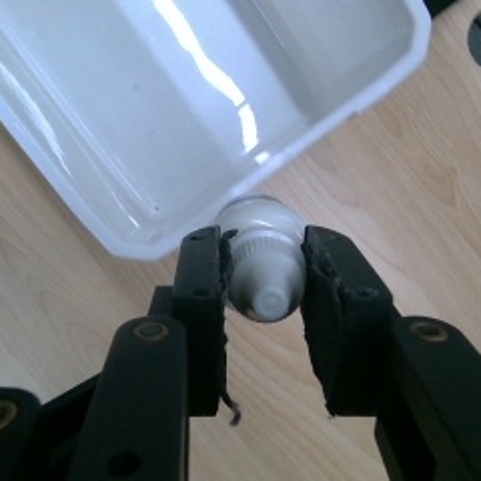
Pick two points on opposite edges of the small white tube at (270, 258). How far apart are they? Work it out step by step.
Real span ≈ 1.7 cm
Opposite edges: (231, 258), (303, 258)
Span in pixels = 303 − 231 = 72 px
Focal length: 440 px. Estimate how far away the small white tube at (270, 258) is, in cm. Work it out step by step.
Distance from the camera = focal length × real span ÷ span in pixels = 440 × 1.7 ÷ 72 = 10.4 cm
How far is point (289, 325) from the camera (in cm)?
33.1
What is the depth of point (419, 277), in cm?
33.9
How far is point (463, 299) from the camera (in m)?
0.344
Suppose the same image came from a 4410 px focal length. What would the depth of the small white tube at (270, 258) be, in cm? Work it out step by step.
Distance from the camera = focal length × real span ÷ span in pixels = 4410 × 1.7 ÷ 72 = 104.1 cm
